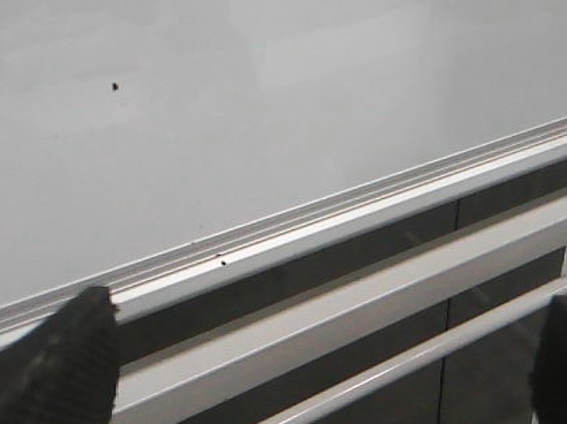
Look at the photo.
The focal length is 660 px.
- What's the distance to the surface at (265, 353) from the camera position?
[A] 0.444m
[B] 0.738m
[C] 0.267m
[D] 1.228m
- C
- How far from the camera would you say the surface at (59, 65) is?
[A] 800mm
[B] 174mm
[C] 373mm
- B
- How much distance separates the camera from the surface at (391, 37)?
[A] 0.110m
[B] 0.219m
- B
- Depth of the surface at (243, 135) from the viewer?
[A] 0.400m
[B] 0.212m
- B
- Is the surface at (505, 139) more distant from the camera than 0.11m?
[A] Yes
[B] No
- A
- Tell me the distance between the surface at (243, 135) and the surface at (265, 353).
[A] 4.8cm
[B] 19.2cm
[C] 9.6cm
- C
